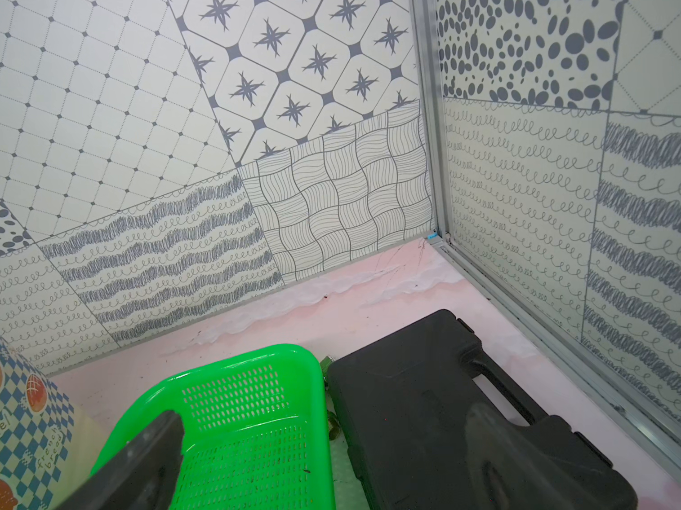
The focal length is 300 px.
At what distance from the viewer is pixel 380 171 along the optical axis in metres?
0.65

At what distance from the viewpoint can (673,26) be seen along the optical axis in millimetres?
244

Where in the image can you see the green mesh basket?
(219, 374)

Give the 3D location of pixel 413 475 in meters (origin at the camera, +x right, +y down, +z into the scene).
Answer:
(0.064, 0.182, 0.275)

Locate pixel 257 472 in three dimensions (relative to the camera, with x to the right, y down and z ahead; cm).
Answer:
(-10.3, 24.8, 36.4)

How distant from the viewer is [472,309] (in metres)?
0.50

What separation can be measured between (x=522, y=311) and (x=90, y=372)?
0.84 m

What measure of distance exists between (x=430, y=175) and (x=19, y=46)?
747 mm

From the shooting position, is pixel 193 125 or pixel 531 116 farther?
pixel 193 125

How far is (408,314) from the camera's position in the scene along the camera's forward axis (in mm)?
523

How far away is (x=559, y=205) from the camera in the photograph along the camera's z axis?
408 mm

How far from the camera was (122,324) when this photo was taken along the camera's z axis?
65.6cm

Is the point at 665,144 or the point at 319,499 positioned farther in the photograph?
the point at 665,144

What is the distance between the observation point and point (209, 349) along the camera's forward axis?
0.57 m

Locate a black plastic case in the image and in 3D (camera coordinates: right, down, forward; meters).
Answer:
(430, 407), at (0.091, 0.146, 0.319)

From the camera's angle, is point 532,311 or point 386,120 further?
point 386,120

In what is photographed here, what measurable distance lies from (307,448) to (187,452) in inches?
7.01

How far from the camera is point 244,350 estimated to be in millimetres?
551

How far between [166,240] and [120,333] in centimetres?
25.8
